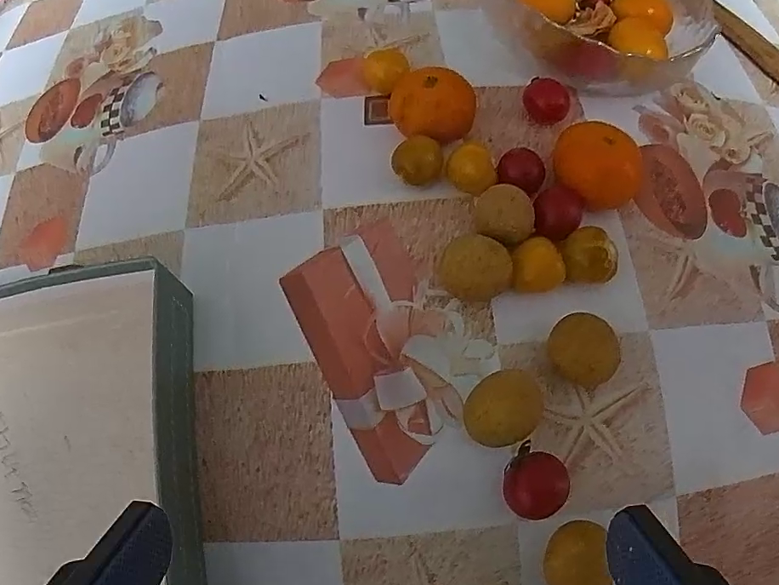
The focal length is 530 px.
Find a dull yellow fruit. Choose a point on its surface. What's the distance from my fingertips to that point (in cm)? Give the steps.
Where the fingertips would meet: pixel (385, 492), depth: about 13.1 cm
Dull yellow fruit: pixel (501, 413), depth: about 16.7 cm
Ahead = object depth - fingertip depth = 16.7 - 13.1 = 3.6 cm
Right of the fingertips: about 3.8 cm
Down from the fingertips: about -1.6 cm
Distance = sqrt(ahead^2 + right^2 + down^2) = sqrt(3.6^2 + 3.8^2 + (-1.6)^2) = 5.5 cm
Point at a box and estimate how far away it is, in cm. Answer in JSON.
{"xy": [9, 417], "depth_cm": 19.0}
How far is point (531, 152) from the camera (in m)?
0.198
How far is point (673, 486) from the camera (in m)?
0.174
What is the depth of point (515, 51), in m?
0.233
